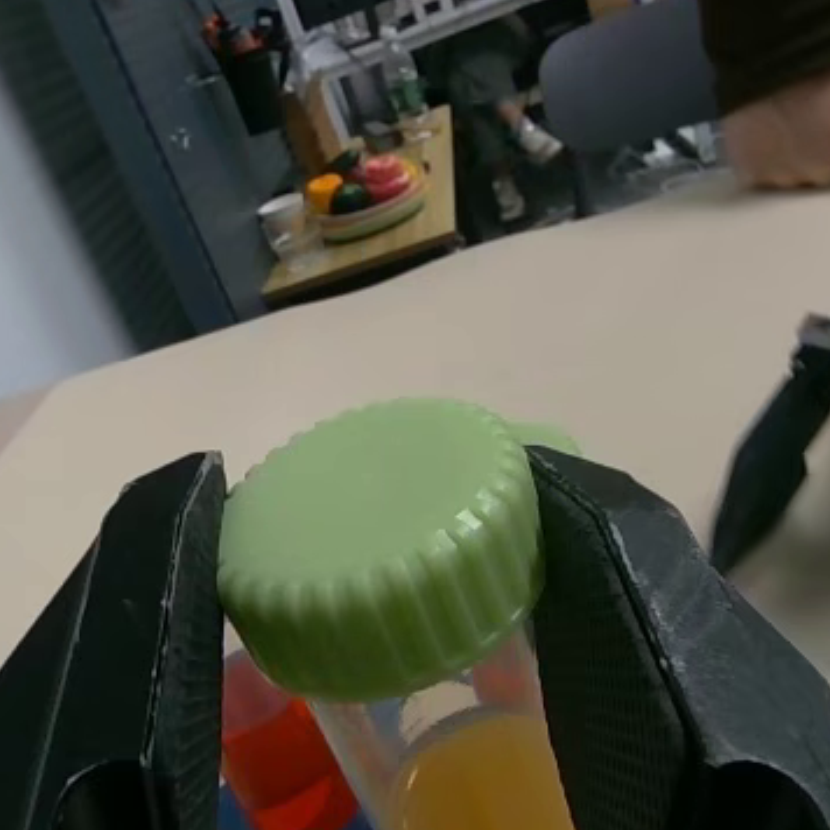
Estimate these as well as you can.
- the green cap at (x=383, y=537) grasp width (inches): 1.1
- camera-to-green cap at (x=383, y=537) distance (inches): 3.1
